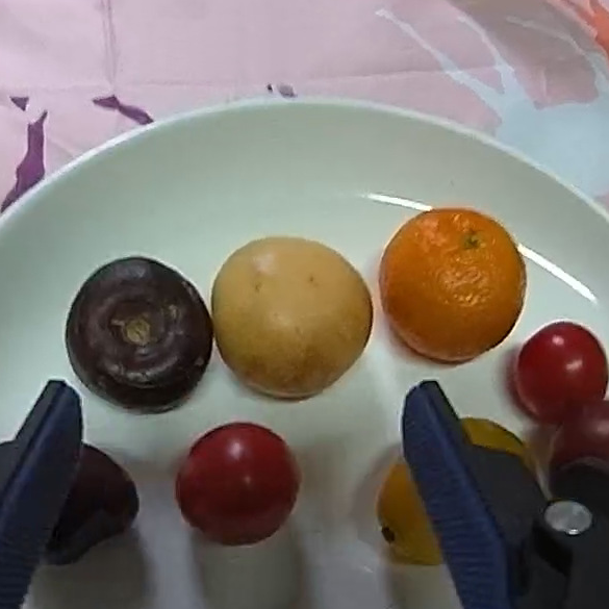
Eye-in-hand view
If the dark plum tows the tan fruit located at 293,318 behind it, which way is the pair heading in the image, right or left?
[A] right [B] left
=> [B]
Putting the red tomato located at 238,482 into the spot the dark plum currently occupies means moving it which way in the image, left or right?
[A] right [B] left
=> [B]
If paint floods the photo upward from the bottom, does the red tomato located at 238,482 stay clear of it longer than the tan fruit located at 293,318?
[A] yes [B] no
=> [B]
